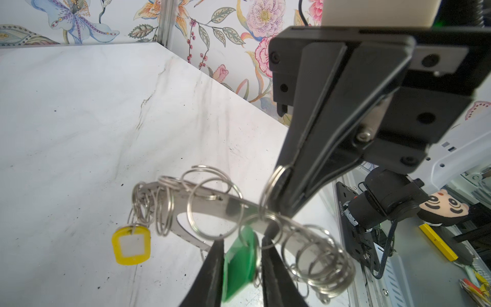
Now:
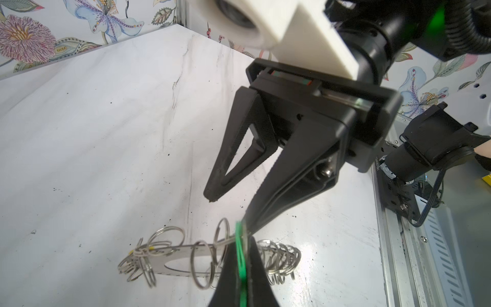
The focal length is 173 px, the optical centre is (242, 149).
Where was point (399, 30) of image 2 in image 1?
moved
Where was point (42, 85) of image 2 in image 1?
out of view
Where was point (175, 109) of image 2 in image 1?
[140, 130]
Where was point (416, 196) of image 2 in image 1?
[374, 244]
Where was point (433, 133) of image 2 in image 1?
[390, 187]
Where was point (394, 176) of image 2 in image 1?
[357, 223]
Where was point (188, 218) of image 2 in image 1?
[135, 274]
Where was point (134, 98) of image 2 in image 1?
[89, 110]
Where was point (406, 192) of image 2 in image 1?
[368, 240]
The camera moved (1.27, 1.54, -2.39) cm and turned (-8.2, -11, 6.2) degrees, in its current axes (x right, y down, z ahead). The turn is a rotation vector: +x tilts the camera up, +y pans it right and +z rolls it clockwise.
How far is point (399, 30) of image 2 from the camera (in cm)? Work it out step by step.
Match in image 1: it moved, so can't triangulate
Depth: about 12.6 cm
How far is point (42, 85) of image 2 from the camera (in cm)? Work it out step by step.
Match in image 1: out of view, so can't triangulate
Depth: about 32.3 cm
